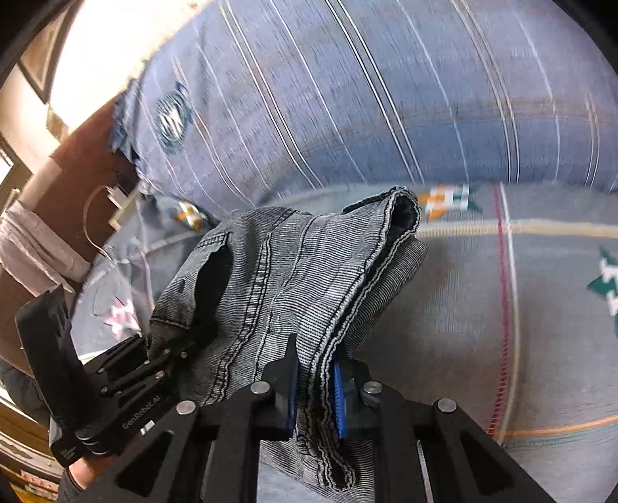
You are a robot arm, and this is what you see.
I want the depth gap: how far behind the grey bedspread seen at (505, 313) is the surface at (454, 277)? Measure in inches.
1.9
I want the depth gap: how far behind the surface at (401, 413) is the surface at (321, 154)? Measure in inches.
11.8
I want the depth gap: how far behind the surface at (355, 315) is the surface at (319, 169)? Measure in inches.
10.6
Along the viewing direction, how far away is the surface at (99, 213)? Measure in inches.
19.7
